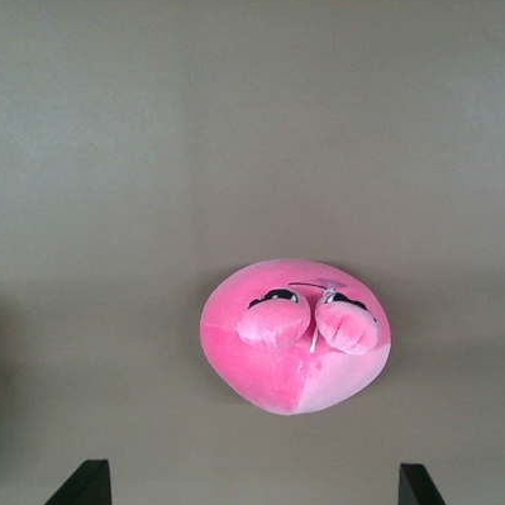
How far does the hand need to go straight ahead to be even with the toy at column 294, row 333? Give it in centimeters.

20.2

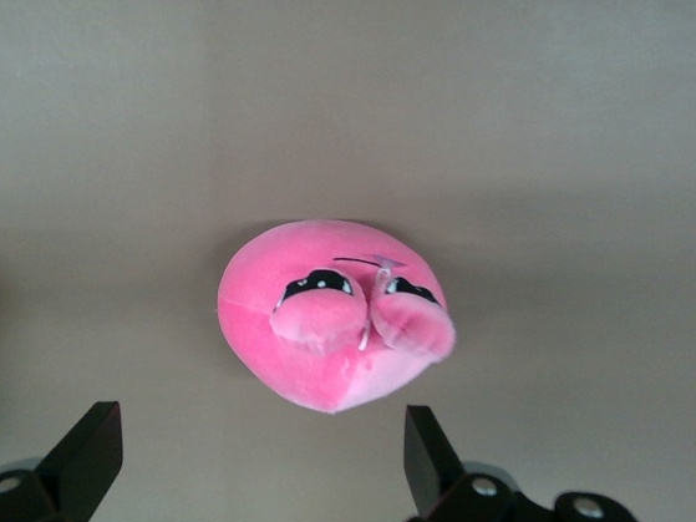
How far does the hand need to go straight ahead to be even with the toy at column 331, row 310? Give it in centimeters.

10.2

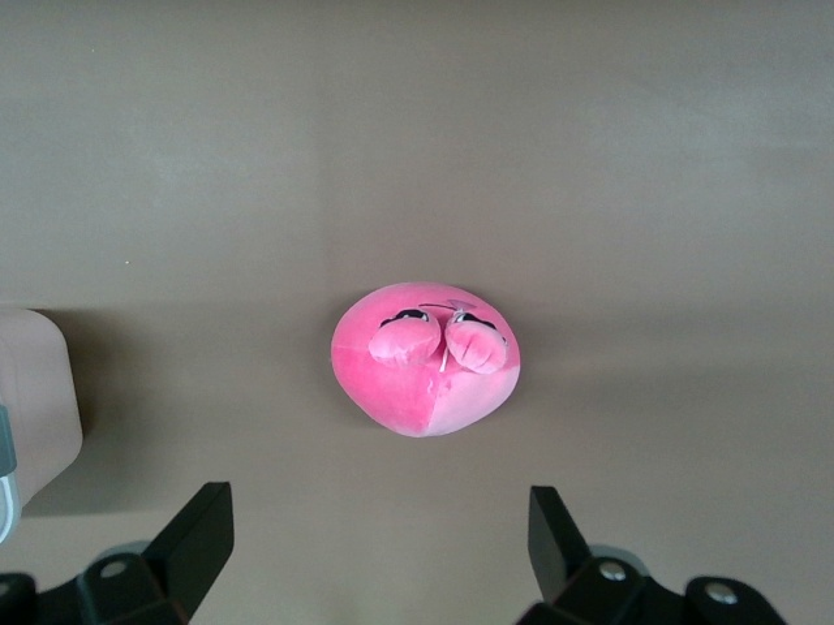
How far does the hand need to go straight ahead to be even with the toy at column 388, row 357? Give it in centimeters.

22.7

